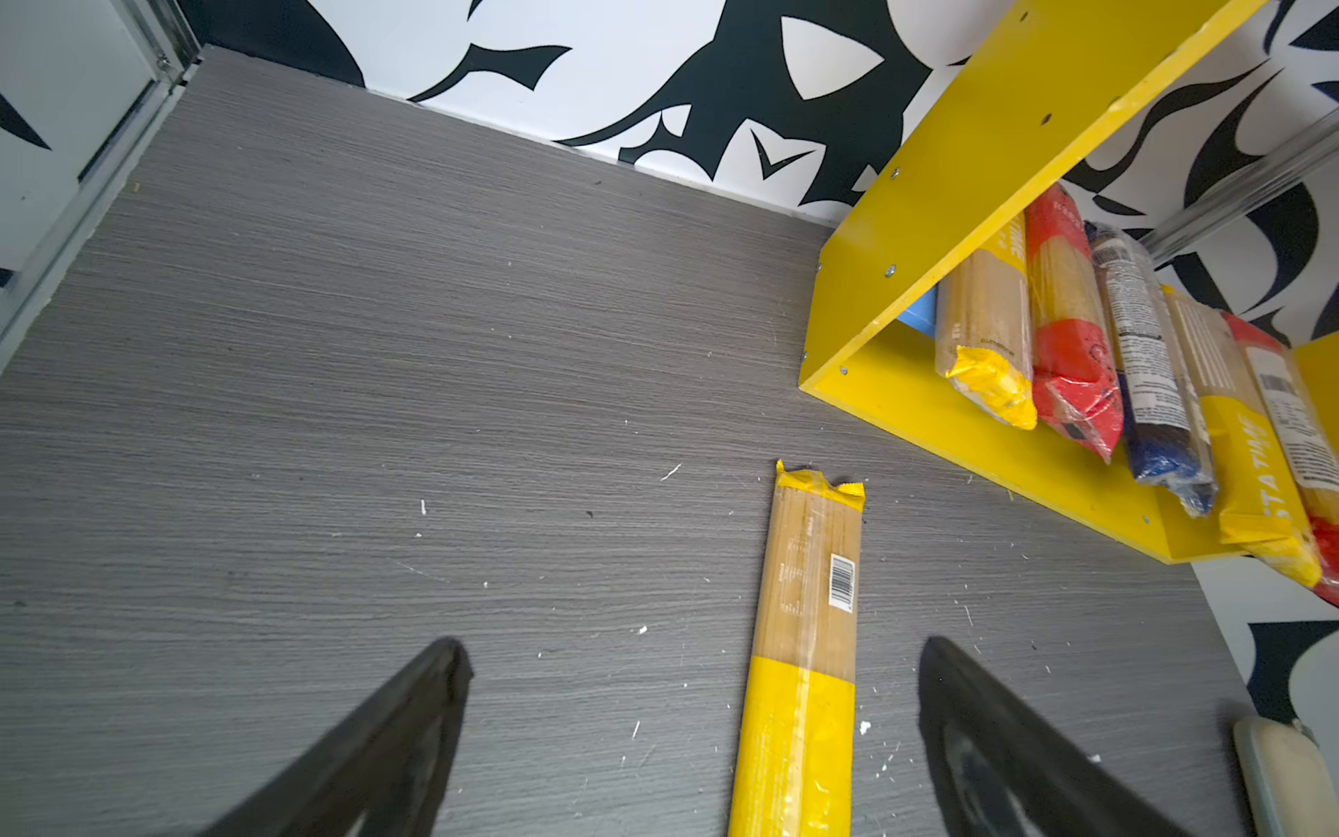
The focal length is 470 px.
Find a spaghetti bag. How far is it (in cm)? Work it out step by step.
Location: (983, 321)
Endpoints: (936, 328), (1030, 322)
Size in the image = √((1030 - 936)² + (328 - 322)²) = 94 px
Actual size ≈ 7.1 cm
Distance from the camera = focal length × actual size / size in the image = 470 × 7.1 / 94 = 35.5 cm
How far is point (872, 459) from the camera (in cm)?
47.9
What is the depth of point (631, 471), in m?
0.390
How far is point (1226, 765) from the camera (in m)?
0.467
